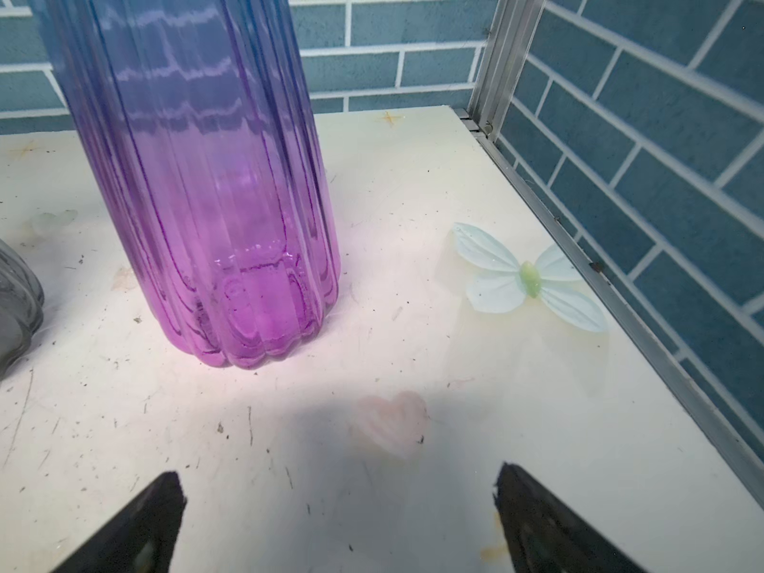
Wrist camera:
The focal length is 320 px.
the move, not forward, that aims the claw at the purple vase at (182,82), in centimeters? Roughly is fine. Return JSON. Count left and down as positive. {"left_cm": 5, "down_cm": -10}
What's the range from the camera to the purple vase, in centimeters? Roughly is fine. Return JSON. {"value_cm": 11}
